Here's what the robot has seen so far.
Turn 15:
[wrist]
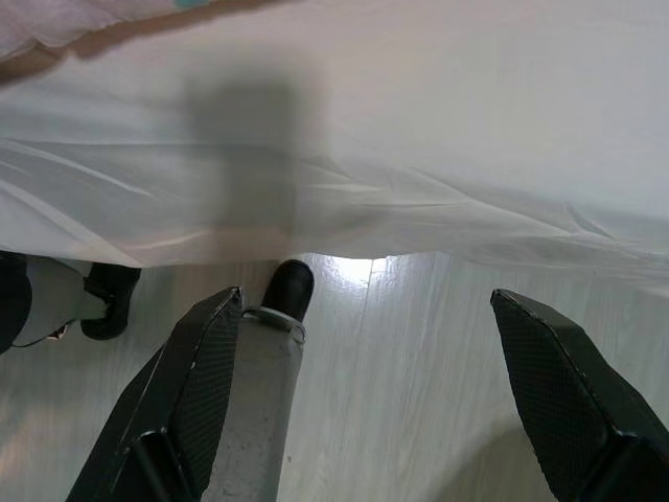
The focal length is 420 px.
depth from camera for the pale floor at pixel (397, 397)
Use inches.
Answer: 28.1 inches.
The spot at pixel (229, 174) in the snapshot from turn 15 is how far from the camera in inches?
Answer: 8.9 inches.
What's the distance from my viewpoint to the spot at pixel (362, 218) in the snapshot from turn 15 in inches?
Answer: 9.7 inches.
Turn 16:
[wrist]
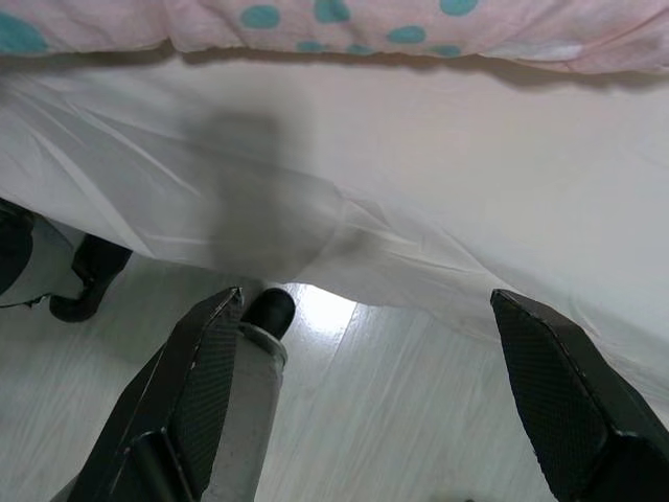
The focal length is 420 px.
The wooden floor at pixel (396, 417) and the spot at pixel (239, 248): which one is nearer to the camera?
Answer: The spot at pixel (239, 248).
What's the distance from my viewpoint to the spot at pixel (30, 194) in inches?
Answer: 13.4 inches.
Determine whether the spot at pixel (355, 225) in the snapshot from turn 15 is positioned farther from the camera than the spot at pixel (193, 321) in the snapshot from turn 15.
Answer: Yes.
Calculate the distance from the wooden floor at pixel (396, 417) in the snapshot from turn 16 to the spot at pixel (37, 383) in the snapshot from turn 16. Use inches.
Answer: 22.9 inches.
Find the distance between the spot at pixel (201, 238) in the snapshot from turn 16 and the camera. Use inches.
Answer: 12.6 inches.
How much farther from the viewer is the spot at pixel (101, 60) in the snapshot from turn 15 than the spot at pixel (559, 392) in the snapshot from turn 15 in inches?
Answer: 4.4 inches.
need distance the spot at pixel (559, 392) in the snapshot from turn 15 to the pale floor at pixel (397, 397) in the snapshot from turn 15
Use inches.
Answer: 26.7 inches.
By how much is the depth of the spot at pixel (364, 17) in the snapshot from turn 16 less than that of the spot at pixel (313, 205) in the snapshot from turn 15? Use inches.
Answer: 2.9 inches.
